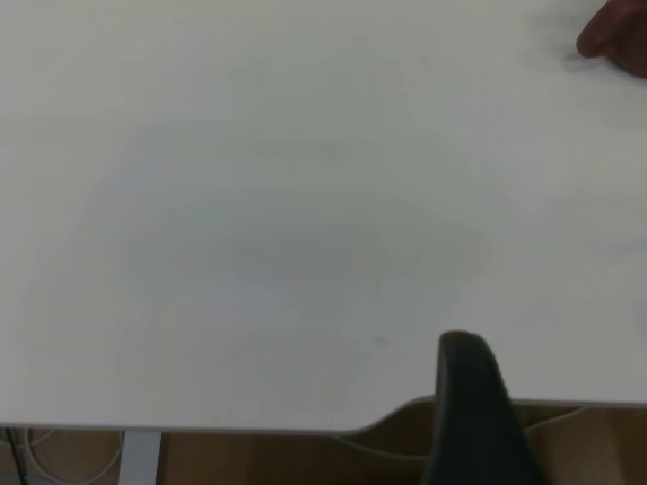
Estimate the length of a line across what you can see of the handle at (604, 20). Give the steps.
Physical size ≈ 2.3 cm
Edge pixels: (595, 13), (618, 32)
Size in the image = √((618 − 595)² + (32 − 13)²) = 30 px
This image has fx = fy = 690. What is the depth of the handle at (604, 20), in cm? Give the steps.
Depth = focal length × physical size ÷ size in the image = 690 × 2.3 ÷ 30 = 52.9 cm
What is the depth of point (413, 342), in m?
0.48
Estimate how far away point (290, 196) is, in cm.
52.5
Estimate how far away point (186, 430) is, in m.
0.45
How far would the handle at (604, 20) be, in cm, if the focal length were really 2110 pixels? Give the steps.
Depth = focal length × physical size ÷ size in the image = 2110 × 2.3 ÷ 30 = 161.8 cm
